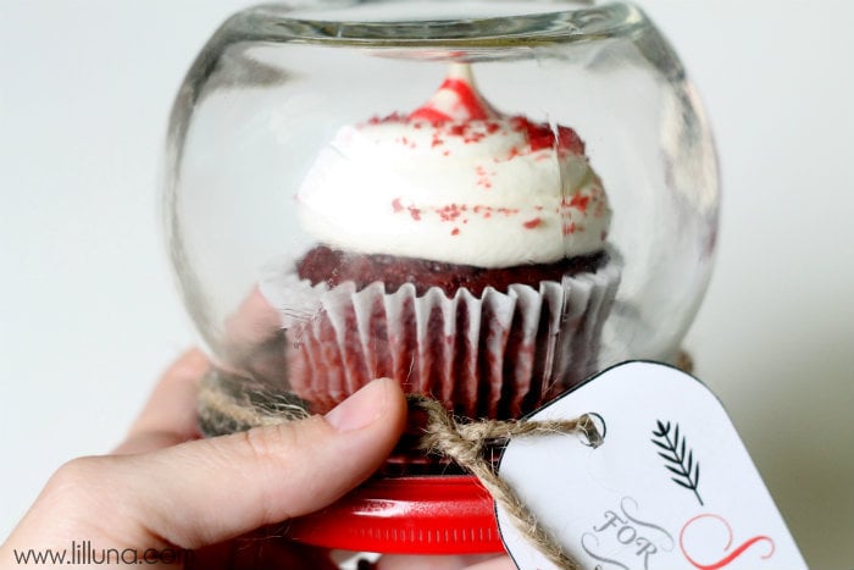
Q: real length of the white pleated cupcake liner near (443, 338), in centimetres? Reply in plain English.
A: It measures roughly 6.5cm.
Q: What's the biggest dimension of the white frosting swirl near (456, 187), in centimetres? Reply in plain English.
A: I'd say 6.0cm.
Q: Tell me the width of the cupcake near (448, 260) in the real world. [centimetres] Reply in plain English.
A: Just about 6.6cm.
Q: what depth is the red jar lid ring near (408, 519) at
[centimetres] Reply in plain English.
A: Depth: 33.4cm.
